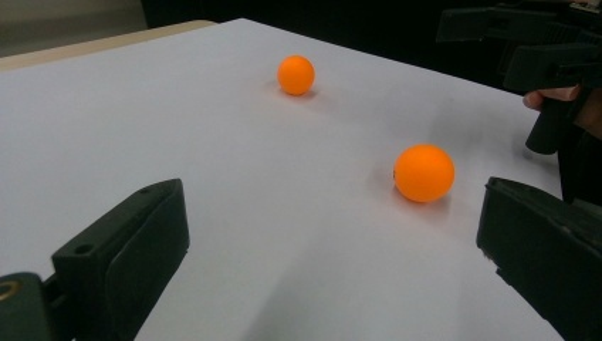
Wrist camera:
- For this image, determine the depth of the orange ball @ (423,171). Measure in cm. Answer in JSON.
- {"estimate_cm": 20.0}
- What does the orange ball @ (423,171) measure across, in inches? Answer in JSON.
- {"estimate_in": 1.5}
